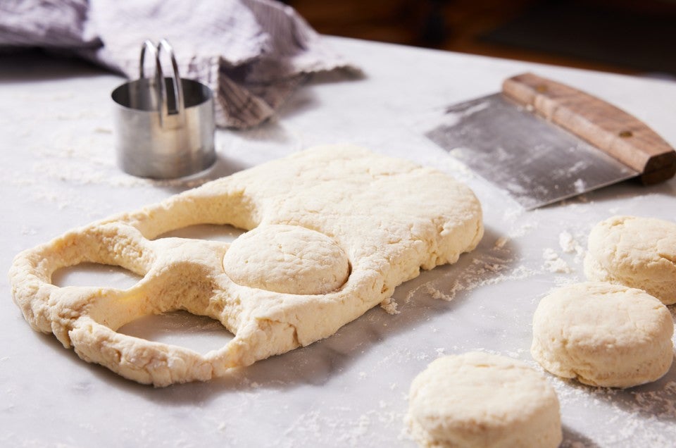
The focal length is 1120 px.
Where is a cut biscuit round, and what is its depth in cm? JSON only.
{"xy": [286, 260], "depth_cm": 55.2}
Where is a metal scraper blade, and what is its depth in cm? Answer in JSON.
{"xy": [523, 152], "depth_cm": 71.1}
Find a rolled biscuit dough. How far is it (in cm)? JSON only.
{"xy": [291, 261], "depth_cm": 55.2}
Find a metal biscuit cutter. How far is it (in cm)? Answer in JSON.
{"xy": [163, 122], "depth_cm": 66.5}
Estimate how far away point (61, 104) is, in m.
0.791
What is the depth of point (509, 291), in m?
0.589
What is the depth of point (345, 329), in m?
0.554
